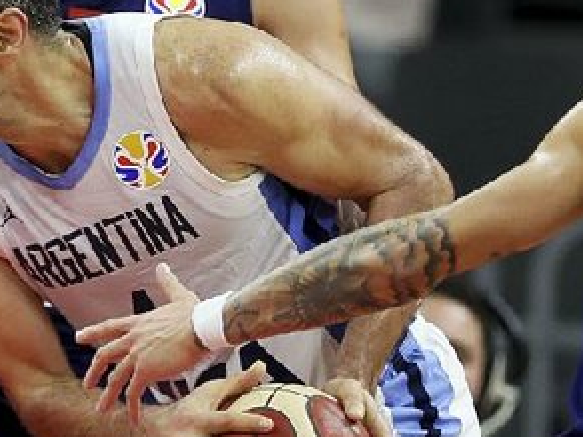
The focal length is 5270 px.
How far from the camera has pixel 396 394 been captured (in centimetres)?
1047

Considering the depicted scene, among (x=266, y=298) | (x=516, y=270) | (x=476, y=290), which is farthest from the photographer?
(x=516, y=270)

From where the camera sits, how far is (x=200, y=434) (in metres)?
9.28

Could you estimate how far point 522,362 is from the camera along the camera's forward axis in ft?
43.7

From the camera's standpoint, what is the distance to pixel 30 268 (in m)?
10.2

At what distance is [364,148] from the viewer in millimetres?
9893

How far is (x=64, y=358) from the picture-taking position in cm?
1046

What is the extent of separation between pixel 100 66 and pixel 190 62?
0.61 feet

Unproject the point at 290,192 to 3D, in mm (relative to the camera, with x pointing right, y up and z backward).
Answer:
(-2, 50, -10170)

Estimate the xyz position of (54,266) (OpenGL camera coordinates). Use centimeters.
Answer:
(-46, -9, -1020)

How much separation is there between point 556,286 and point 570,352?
0.22m

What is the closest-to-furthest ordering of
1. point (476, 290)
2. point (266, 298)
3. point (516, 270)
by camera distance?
point (266, 298), point (476, 290), point (516, 270)

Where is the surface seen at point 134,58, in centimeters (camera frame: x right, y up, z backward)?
(-29, 30, -989)

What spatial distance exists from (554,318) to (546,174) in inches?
284

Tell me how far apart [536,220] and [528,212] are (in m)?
0.02

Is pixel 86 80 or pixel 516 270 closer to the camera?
pixel 86 80

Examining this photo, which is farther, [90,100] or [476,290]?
[476,290]

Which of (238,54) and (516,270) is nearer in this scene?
(238,54)

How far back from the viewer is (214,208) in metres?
9.95

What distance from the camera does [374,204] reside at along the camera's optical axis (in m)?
9.90

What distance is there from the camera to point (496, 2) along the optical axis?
67.3ft

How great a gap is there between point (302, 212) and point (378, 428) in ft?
3.12

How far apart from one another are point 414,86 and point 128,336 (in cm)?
761
